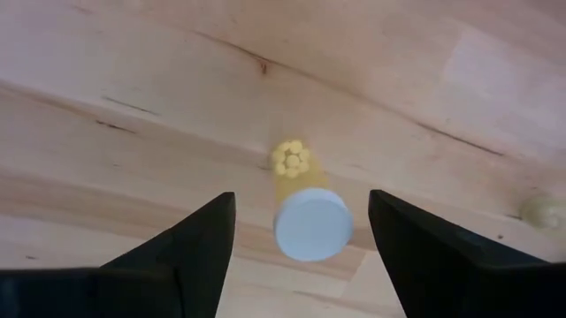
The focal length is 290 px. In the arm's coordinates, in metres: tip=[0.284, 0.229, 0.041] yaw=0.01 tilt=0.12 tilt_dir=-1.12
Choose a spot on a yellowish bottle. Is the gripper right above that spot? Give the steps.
Yellowish bottle: at (309, 228)
Where the gripper would land: (309, 204)
Gap right in the picture ≈ -0.002 m
Gap up in the picture ≈ 0.003 m
Picture right, in the arm's axes = (cos(yaw), sin(yaw)) = (cos(0.01), sin(0.01)) = (1.000, 0.010)
Picture up, in the arm's axes = (-sin(yaw), cos(yaw)) = (-0.010, 1.000)
Move = gap right × picture right + gap up × picture up = -0.002 × (1.000, 0.010) + 0.003 × (-0.010, 1.000) = (-0.002, 0.003) m
New position = tip + move = (0.284, 0.229) + (-0.002, 0.003) = (0.282, 0.232) m
Length of the move = √((-0.002)² + 0.003²) = 0.004 m
Lined up (within 0.02 m)? 0.004 < 0.02, so yes
